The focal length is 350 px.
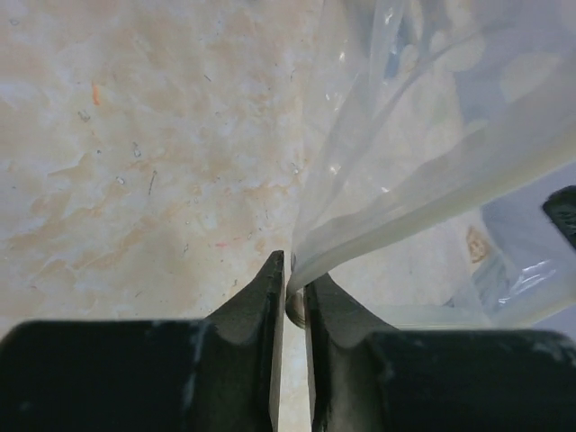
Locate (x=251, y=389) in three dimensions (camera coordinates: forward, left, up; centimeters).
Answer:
(5.8, 0.7, -2.9)

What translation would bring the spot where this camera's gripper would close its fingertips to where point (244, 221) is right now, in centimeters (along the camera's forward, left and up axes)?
(16.1, 4.3, 1.5)

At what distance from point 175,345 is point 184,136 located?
267 millimetres

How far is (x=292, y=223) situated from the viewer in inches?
13.71

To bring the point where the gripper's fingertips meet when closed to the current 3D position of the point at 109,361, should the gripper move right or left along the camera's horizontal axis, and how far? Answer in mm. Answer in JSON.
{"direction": "left", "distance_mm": 18}

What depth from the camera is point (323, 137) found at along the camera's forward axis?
38.9 centimetres

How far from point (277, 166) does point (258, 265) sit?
9.6 centimetres

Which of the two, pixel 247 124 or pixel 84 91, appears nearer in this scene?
pixel 84 91

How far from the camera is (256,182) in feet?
1.056

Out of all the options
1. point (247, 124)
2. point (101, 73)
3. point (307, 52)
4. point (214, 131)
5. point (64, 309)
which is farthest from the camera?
point (307, 52)

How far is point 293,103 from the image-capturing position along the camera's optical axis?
361mm

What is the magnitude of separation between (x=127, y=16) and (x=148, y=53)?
28mm

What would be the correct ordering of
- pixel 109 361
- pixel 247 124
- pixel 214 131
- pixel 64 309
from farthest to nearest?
pixel 247 124, pixel 214 131, pixel 64 309, pixel 109 361

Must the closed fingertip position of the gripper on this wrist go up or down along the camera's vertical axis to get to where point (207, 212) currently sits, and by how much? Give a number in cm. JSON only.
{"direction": "up", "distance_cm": 2.2}

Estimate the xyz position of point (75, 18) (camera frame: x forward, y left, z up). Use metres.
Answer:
(0.231, 0.145, 0.132)

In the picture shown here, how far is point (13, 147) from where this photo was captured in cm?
20.5

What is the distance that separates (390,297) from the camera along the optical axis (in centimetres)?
45.2

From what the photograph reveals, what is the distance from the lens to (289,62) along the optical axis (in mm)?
360

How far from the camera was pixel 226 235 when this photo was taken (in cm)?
29.7

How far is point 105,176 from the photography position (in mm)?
237

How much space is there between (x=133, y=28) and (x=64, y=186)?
0.420 ft

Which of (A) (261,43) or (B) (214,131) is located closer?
(B) (214,131)

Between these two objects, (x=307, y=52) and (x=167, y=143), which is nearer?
(x=167, y=143)

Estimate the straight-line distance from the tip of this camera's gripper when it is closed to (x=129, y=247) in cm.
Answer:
14.9

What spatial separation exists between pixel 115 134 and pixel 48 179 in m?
0.053

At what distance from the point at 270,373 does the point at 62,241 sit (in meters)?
0.193

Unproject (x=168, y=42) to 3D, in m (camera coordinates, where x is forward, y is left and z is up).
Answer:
(0.274, 0.097, 0.137)
